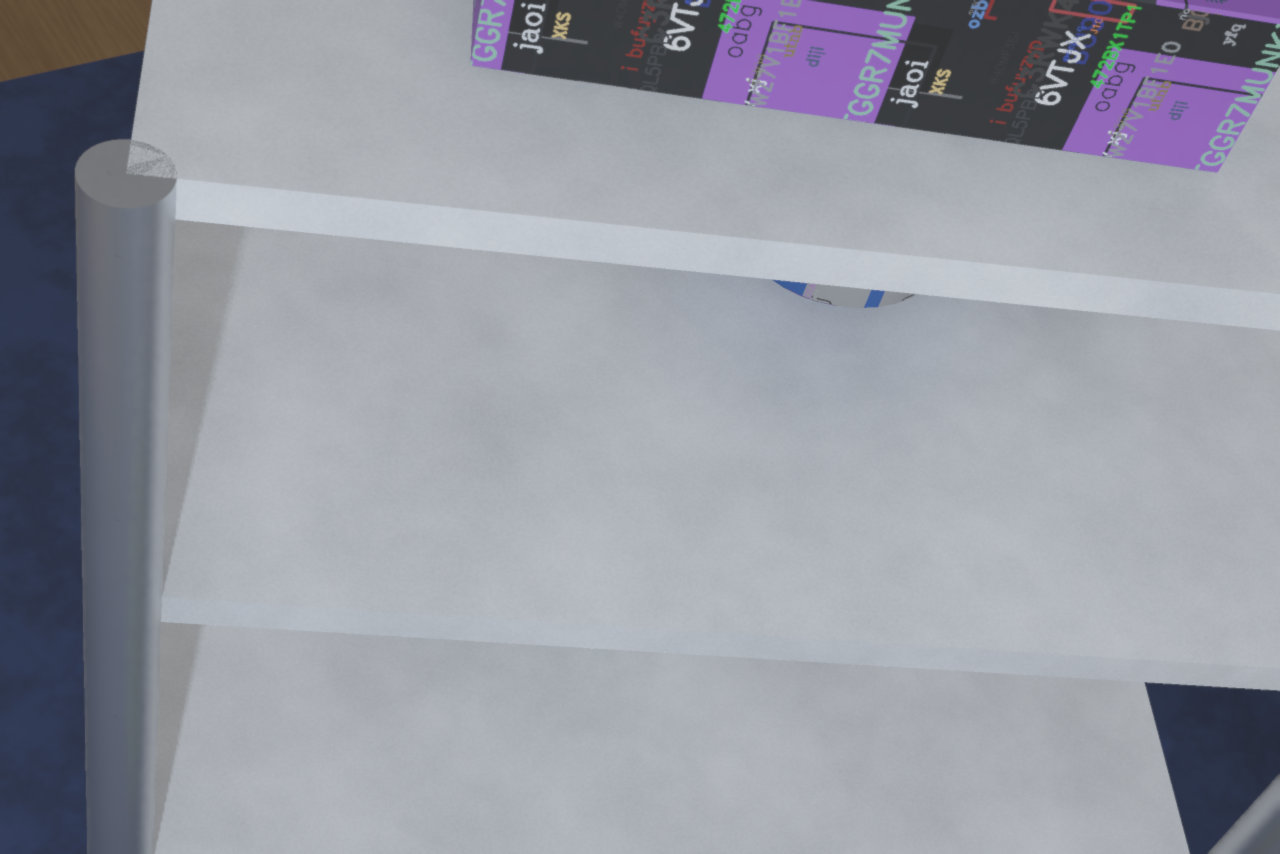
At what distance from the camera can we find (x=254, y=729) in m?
0.649

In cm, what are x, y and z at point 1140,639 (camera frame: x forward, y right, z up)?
(55.9, 14.3, -6.1)

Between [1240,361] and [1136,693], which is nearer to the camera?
[1240,361]

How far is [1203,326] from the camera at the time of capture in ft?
2.133

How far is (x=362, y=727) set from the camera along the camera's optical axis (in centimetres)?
65.8

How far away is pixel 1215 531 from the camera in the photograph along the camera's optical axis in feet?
1.941

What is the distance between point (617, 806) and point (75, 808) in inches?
10.14

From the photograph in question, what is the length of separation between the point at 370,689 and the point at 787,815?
0.489 ft

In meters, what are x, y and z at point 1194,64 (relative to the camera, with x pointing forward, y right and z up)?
(0.435, 0.123, 0.081)

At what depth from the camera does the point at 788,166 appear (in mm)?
431

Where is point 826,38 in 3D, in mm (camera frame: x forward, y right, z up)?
(426, 41, 85)

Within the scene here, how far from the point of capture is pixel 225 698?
65.4 cm

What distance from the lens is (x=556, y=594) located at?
1.728 feet

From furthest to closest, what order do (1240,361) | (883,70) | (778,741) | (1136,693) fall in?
(1136,693), (778,741), (1240,361), (883,70)

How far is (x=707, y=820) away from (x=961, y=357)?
0.180m

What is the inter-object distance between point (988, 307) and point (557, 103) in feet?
0.808

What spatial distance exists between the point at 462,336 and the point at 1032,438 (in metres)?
0.177

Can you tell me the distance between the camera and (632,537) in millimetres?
545

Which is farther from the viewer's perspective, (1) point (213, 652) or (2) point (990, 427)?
(1) point (213, 652)

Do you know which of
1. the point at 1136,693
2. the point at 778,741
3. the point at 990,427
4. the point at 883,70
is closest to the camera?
the point at 883,70

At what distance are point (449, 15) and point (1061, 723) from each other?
0.397 meters

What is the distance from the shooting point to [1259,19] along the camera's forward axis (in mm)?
426
